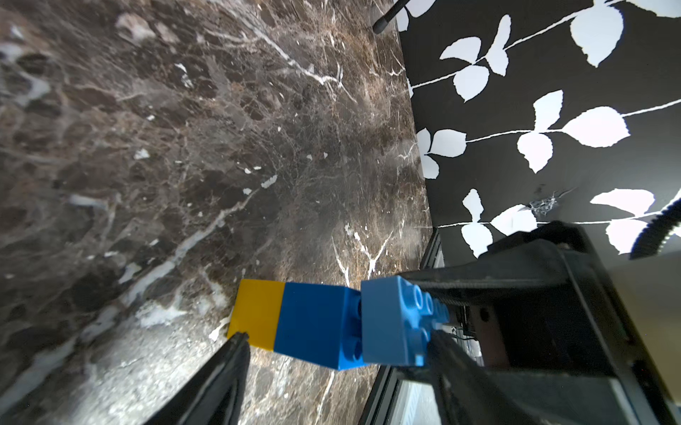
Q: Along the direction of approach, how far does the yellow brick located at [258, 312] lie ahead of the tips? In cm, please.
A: About 3.1 cm
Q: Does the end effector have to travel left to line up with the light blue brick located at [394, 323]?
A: No
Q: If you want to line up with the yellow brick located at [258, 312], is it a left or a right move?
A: Left
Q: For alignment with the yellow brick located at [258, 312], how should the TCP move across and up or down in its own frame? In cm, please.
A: Left: 4.2 cm / down: 2.1 cm
